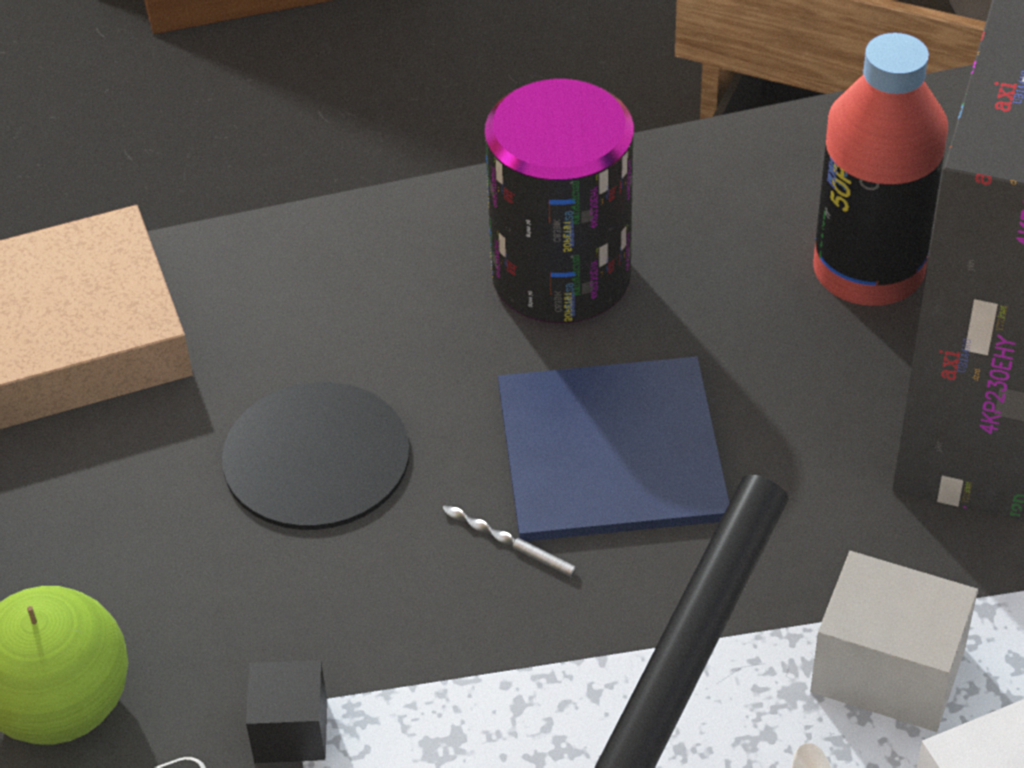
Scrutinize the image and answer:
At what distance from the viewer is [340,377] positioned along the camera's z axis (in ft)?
3.76

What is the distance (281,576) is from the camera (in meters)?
1.06

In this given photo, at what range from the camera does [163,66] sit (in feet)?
8.02

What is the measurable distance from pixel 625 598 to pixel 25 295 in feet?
1.15

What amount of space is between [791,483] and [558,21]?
57.48 inches

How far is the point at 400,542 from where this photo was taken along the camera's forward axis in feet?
3.52

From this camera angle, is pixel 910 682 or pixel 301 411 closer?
pixel 910 682

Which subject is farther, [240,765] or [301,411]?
[301,411]

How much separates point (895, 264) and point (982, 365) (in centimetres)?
15.5

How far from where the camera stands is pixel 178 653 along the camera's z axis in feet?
3.39

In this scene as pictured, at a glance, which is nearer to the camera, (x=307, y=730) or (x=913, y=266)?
(x=307, y=730)

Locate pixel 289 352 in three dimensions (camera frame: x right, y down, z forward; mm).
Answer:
(-116, -16, 1158)

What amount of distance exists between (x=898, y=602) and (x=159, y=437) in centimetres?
38.1

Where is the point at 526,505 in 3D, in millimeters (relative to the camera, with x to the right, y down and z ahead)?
(7, 59, 1078)

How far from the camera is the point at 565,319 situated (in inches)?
45.64

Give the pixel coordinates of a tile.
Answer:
(611,449)

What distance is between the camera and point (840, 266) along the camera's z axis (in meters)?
1.16

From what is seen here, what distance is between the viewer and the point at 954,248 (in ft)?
3.14
